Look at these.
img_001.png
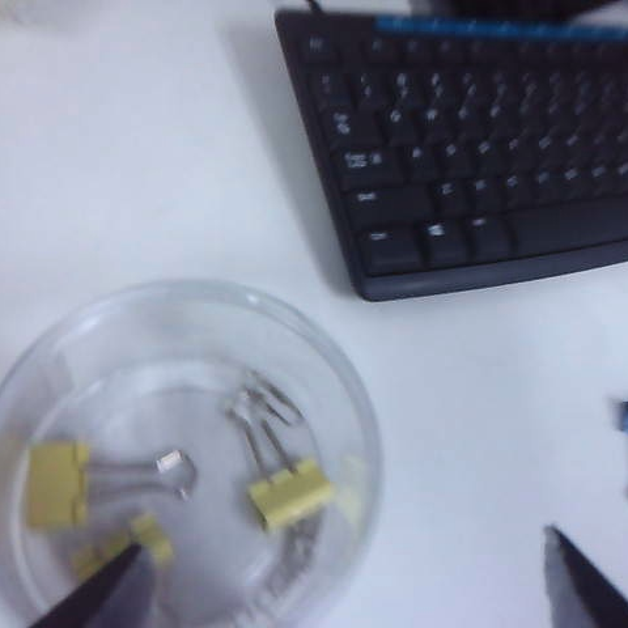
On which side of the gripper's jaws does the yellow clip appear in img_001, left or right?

left

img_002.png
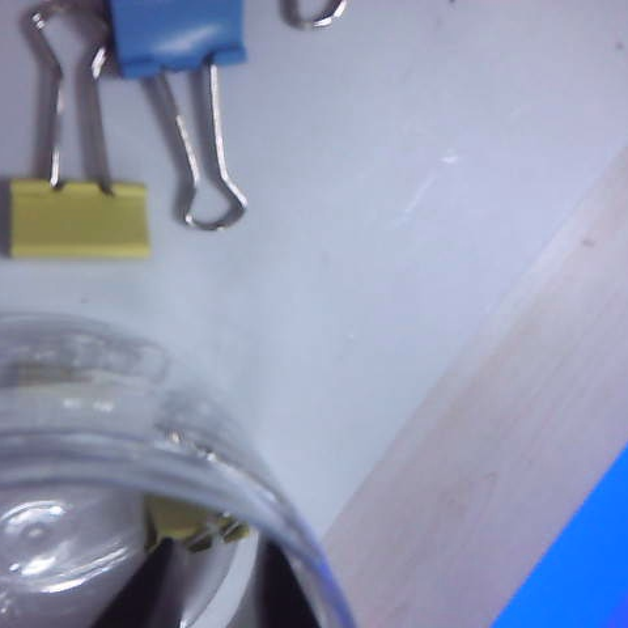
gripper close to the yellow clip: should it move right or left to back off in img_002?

right

